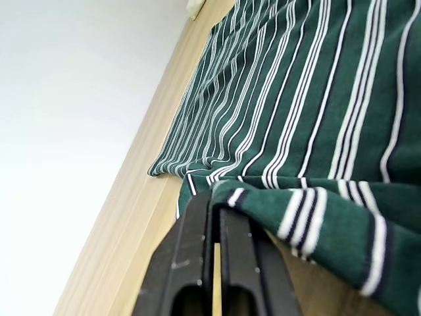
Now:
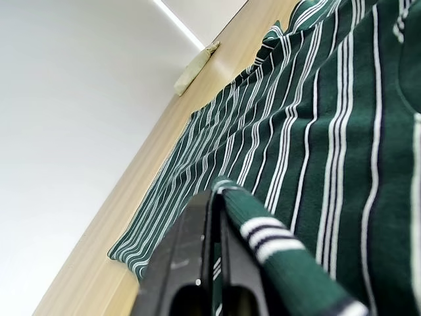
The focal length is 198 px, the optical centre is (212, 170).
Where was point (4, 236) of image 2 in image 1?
[51, 170]
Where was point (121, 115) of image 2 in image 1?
[136, 51]
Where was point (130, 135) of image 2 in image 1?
[147, 74]
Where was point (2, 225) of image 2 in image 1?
[47, 161]
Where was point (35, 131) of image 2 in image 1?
[58, 72]
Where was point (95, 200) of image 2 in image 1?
[123, 140]
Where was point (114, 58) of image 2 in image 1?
out of view
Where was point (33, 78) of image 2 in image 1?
[46, 14]
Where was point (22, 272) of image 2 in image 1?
[71, 201]
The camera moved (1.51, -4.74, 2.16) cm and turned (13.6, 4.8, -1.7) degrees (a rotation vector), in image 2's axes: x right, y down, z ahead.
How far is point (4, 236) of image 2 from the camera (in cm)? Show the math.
Same point in image 1: (51, 170)
Lens distortion: small
With the camera's turn undone = (51, 170) rotated by (-13.6, -4.8, 1.7) degrees = (16, 214)
Disparity in y = 214 − 236 = -22 px
Pixels from centre = 214 − 170 = 44 px
Depth = (focal length × move down − pixels from centre × move ahead) ÷ disparity = (198 × (-4.74) − 44 × 2.16) ÷ (-22) = (-938.52 − 95.04) ÷ (-22) = -1033.56 ÷ (-22) = 47.0 cm
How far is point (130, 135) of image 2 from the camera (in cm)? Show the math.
Same point in image 1: (147, 74)
Lens distortion: small
With the camera's turn undone = (147, 74) rotated by (-13.6, -4.8, 1.7) degrees = (136, 123)
Disparity in y = 123 − 135 = -12 px
Pixels from centre = 123 − 170 = -47 px
Depth = (focal length × move down − pixels from centre × move ahead) ÷ disparity = (198 × (-4.74) − (-47) × 2.16) ÷ (-12) = (-938.52 − (-101.52)) ÷ (-12) = -837 ÷ (-12) = 69.8 cm
